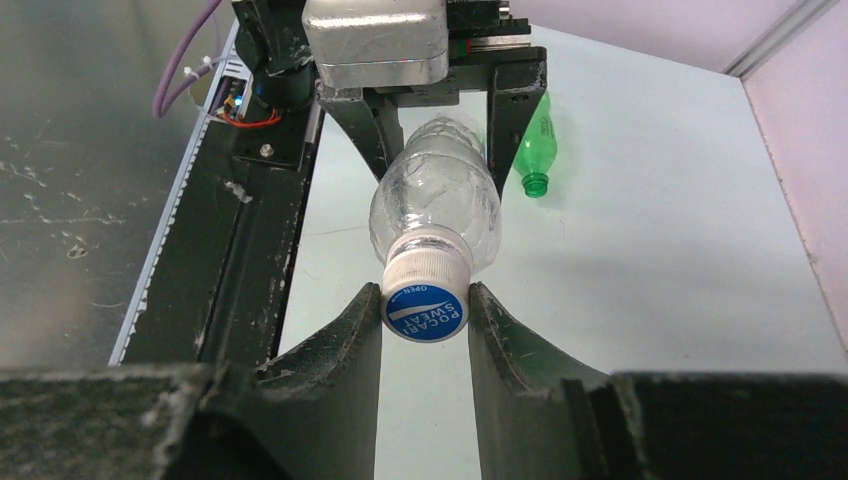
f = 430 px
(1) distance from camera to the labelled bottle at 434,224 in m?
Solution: 0.161 m.
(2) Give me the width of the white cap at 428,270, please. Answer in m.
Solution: I'd put it at 0.026 m.
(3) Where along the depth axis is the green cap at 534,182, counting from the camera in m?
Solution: Its depth is about 0.508 m.
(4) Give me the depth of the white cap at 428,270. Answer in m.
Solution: I'd say 0.131 m.
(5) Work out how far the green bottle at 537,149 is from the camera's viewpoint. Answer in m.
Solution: About 0.512 m from the camera.
